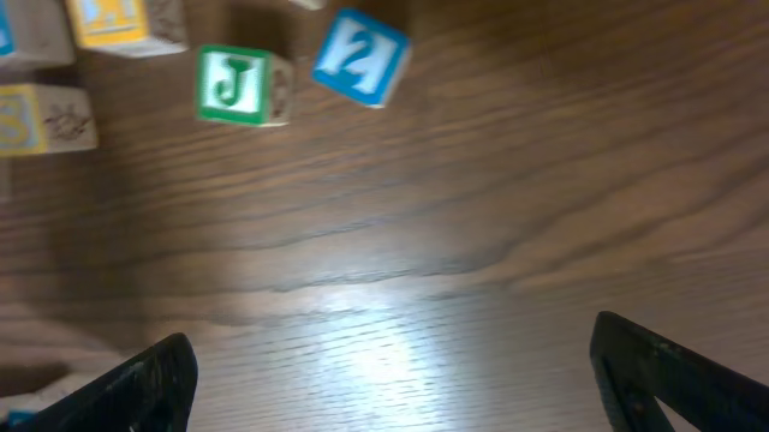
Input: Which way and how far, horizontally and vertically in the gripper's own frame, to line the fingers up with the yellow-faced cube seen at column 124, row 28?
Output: Left 10.6 cm and up 7.5 cm
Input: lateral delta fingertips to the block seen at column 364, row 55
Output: Left 0.7 cm
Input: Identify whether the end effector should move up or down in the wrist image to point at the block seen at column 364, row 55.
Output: Up
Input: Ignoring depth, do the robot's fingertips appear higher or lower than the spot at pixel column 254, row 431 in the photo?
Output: Higher
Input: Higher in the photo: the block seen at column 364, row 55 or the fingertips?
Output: The block seen at column 364, row 55
